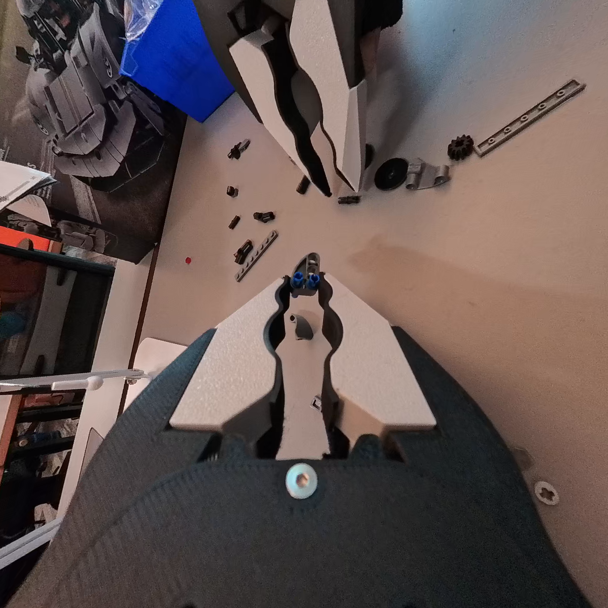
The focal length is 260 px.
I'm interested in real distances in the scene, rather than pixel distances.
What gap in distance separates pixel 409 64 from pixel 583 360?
0.224 metres

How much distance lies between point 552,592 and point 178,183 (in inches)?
19.29

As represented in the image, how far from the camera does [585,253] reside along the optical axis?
117 mm

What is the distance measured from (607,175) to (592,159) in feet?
0.035

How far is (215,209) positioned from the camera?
0.319 meters

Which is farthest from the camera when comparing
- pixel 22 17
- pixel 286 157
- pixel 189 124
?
pixel 189 124

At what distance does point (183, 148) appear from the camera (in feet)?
1.352

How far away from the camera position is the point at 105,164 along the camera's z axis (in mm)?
345

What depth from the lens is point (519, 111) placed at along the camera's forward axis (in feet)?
0.470

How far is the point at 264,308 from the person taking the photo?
10.5cm

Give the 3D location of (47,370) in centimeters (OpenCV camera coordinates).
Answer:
(-94.6, 24.4, 94.2)

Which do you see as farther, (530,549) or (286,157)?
(286,157)

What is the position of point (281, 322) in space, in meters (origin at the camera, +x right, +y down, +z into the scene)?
(-0.009, 0.008, 0.106)

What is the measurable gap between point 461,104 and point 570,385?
0.172 m

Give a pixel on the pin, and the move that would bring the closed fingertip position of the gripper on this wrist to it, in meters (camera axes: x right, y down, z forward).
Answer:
(348,199), offset (0.034, -0.064, 0.043)

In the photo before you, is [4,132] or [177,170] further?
[177,170]

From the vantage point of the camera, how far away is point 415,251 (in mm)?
163

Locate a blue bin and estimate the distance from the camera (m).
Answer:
(171, 62), 0.303 m

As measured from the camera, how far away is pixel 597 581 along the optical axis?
0.321 ft
